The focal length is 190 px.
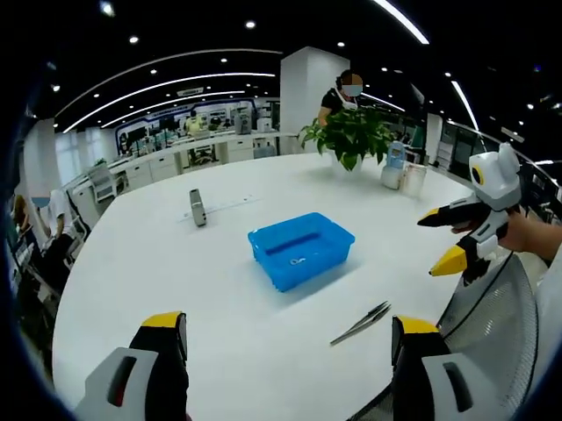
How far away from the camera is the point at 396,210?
0.553m

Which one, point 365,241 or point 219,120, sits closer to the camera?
point 365,241

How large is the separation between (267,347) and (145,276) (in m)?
0.295

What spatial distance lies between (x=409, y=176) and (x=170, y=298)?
849 mm

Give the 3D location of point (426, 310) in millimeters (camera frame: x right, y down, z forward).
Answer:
(240, 150, 238)

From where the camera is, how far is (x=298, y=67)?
2.293 metres

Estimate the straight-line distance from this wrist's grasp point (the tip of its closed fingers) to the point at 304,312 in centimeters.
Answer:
16.4

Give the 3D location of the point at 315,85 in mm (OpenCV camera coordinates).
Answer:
(406, -2314, 2372)

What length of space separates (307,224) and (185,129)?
199.48 inches

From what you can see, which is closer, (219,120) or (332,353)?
(332,353)

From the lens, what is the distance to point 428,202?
630 mm

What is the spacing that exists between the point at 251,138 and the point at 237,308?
8.851 ft

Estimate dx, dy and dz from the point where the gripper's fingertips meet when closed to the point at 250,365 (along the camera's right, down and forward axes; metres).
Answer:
(-0.056, 0.122, 0.070)

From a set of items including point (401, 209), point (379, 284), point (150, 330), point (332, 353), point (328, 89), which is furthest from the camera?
point (328, 89)

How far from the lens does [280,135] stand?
2.813 m

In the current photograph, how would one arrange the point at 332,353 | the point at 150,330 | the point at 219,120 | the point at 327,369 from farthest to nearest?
the point at 219,120
the point at 332,353
the point at 327,369
the point at 150,330

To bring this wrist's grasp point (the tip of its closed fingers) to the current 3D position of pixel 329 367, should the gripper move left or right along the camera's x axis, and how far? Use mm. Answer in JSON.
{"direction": "right", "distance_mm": 47}

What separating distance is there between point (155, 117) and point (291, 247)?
584.3 centimetres

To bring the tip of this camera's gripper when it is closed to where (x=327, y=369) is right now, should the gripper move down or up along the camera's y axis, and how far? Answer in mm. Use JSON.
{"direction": "down", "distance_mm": 125}

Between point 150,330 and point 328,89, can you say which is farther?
point 328,89

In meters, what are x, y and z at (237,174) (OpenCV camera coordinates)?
(-0.255, -0.250, 0.834)

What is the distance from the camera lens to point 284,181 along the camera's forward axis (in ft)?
2.401

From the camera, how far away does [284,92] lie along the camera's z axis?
2838 millimetres

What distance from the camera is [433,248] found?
0.380 metres

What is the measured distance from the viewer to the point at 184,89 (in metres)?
3.448

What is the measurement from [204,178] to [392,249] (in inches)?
32.42

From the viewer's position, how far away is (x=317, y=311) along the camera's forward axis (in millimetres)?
261
